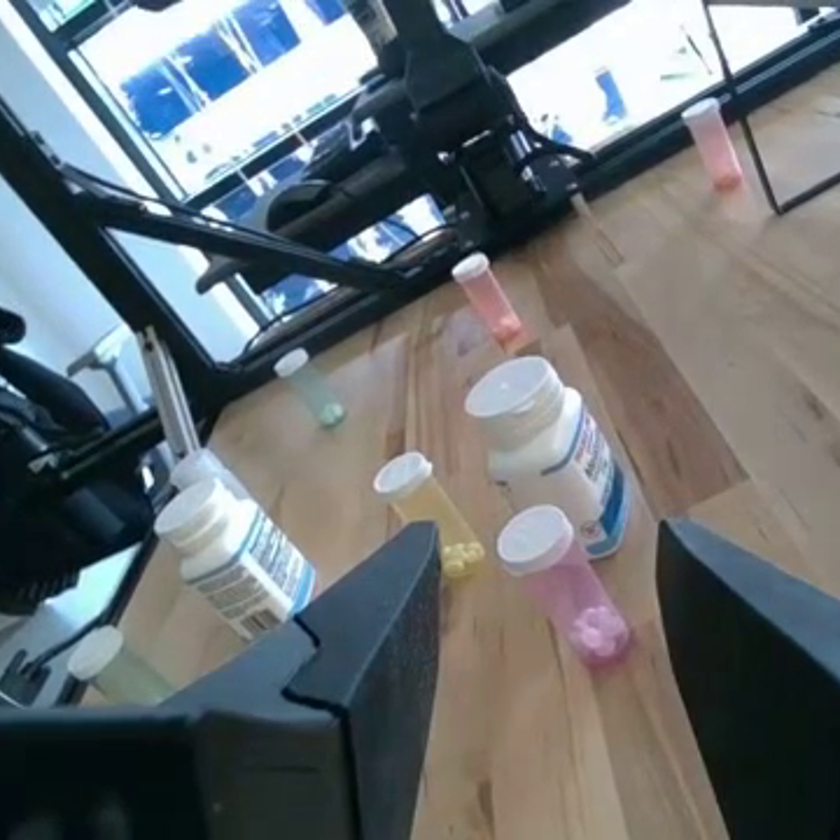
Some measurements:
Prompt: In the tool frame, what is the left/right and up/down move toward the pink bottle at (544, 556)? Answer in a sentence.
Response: It's 0.3 in right and 2.9 in down in the gripper's frame.

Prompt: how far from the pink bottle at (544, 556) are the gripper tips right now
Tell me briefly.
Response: Around 5.7 in, I'd say.

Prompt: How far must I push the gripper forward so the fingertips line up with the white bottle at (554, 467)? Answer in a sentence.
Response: The white bottle at (554, 467) is 6.7 in ahead.

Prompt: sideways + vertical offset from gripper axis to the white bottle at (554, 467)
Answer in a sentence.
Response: Go 0.5 in right and 2.5 in down.

